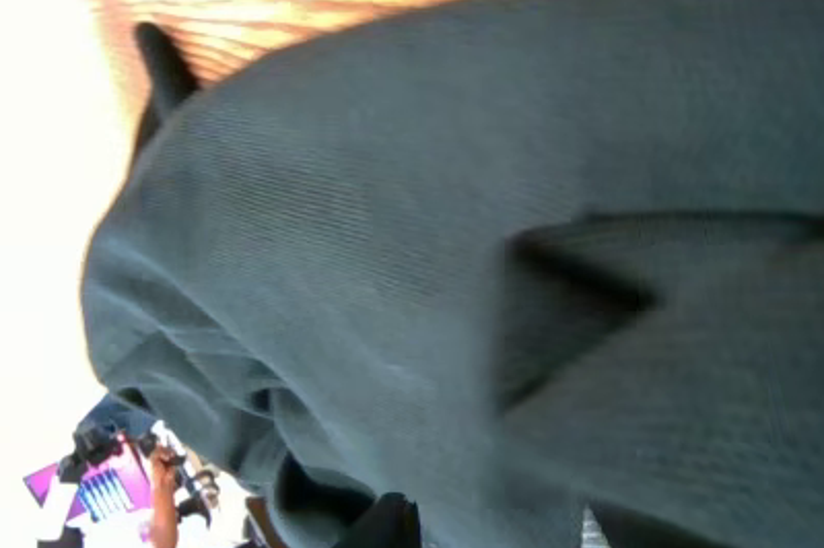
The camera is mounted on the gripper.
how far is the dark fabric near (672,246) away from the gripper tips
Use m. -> 0.049 m
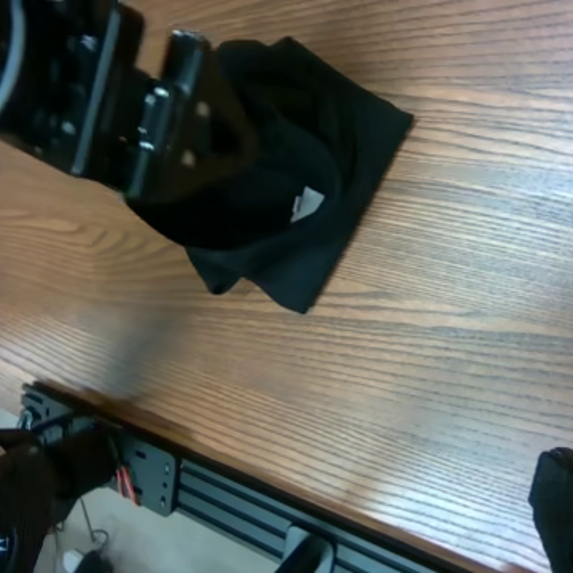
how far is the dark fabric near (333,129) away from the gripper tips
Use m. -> 0.348 m
